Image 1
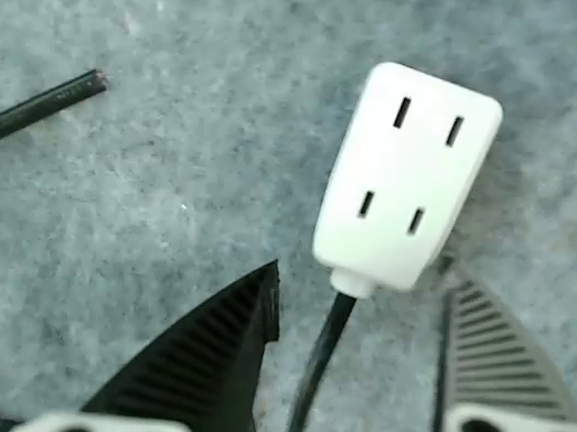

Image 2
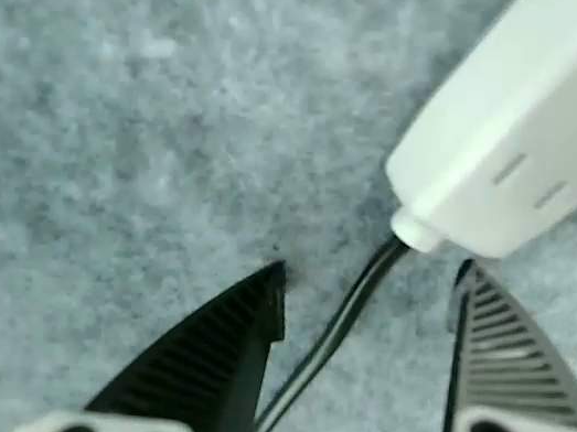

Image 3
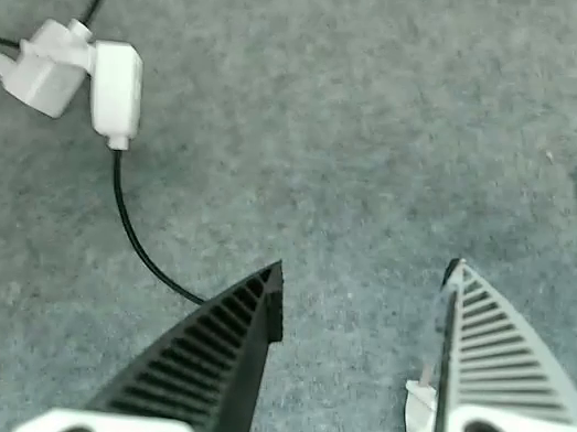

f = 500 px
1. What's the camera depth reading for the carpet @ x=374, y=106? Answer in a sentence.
The photo places the carpet @ x=374, y=106 at a depth of 0.273 meters.
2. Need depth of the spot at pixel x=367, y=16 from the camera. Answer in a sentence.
From the look of it, the spot at pixel x=367, y=16 is 0.279 meters from the camera.
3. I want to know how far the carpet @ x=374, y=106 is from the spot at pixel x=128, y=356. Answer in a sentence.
The 3D distance between the carpet @ x=374, y=106 and the spot at pixel x=128, y=356 comes to 0.195 meters.
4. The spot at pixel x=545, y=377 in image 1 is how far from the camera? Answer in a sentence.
The camera is separated from the spot at pixel x=545, y=377 in image 1 by 0.084 meters.
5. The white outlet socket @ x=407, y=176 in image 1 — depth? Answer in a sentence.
The white outlet socket @ x=407, y=176 in image 1 has a depth from the camera of 0.109 meters.
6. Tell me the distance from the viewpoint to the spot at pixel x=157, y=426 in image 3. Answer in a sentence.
Seen from the camera, the spot at pixel x=157, y=426 in image 3 lies at a depth of 0.076 meters.
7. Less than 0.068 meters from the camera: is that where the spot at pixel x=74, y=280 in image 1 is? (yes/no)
No.
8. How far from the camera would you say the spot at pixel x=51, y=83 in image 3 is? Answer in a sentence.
The distance from the camera to the spot at pixel x=51, y=83 in image 3 is 0.288 meters.
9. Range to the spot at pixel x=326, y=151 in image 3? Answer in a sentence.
The camera sees the spot at pixel x=326, y=151 in image 3 at a depth of 0.276 meters.
